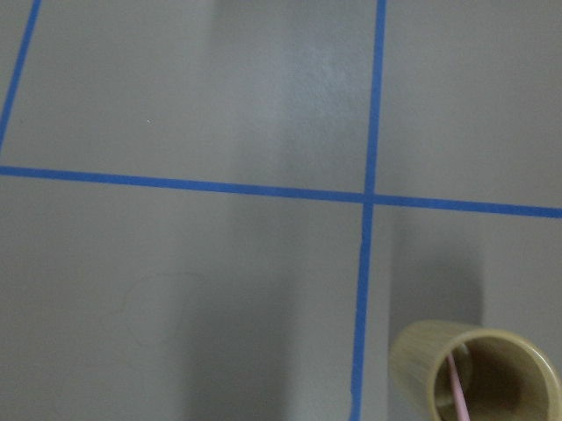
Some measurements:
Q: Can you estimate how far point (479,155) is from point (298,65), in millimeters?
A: Around 207 millimeters.
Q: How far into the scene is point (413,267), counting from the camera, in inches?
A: About 15 inches from the camera.
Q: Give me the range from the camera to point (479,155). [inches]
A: Around 16 inches.
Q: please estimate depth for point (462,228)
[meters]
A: Maybe 0.39 meters.
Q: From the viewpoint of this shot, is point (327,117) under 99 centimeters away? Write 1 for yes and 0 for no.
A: 1
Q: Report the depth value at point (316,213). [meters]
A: 0.40 meters or so.
